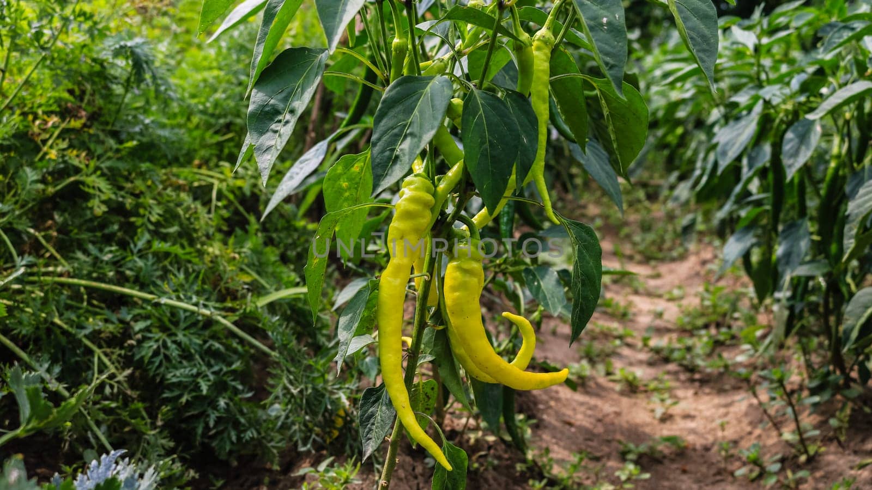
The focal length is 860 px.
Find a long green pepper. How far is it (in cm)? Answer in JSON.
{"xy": [542, 110], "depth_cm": 49.3}
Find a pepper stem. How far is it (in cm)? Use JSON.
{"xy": [412, 360], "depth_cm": 53.5}
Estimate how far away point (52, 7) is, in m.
0.757
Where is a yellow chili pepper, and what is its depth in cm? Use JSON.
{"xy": [394, 301], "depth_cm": 49.0}
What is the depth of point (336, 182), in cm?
54.6
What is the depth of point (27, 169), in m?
0.749
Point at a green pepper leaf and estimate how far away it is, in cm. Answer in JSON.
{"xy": [283, 101], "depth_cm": 48.3}
